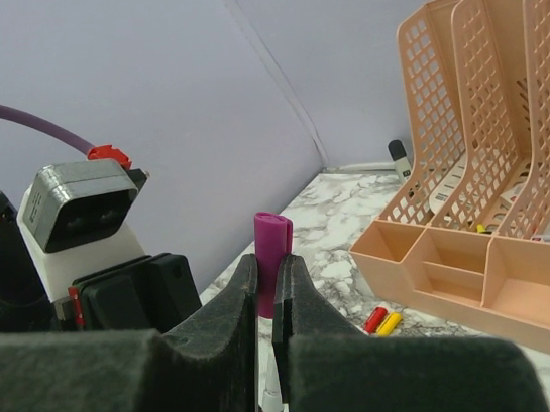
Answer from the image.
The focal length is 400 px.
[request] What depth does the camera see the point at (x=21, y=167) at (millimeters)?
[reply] about 633 mm
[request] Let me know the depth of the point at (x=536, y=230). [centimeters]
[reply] about 45.8 cm
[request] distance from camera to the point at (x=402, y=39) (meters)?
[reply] about 0.523 m
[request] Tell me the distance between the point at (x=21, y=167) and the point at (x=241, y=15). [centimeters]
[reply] about 50.6 cm
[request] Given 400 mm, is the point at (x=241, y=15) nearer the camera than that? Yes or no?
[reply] no
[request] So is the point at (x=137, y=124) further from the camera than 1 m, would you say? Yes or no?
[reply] no
